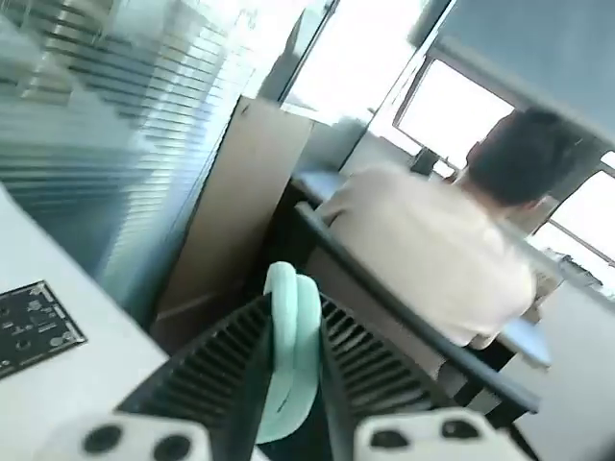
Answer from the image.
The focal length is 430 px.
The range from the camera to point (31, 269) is 561mm.
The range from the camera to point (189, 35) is 825mm.
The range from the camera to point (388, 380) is 91mm.
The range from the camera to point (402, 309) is 702mm.
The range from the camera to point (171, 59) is 831mm.
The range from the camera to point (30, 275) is 553mm.
